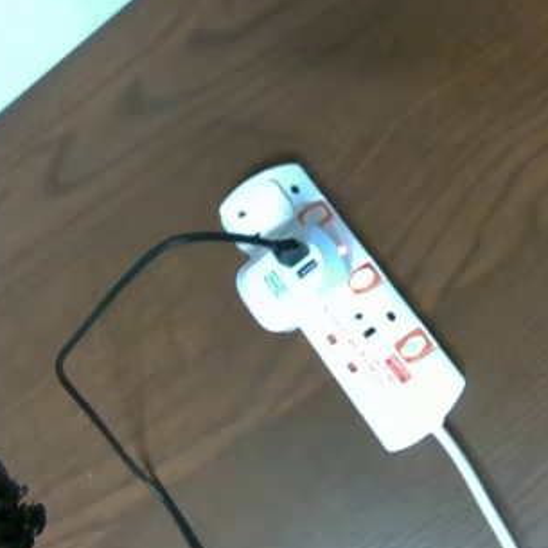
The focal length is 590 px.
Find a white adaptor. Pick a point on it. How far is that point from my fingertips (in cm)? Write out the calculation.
Where the fingertips would meet: at (286, 491), depth ≈ 9.5 cm
White adaptor: at (326, 297), depth ≈ 38.1 cm
Forward = object depth - fingertip depth = 38.1 - 9.5 = 28.6 cm
Right of the fingertips ≈ 2.5 cm
Down from the fingertips ≈ -2.2 cm
Straight-line distance = √(forward² + right² + down²) = √(28.6² + 2.5² + (-2.2)²) = 28.8 cm
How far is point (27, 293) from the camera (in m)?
0.473
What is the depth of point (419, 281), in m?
0.397
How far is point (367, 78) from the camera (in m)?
0.425
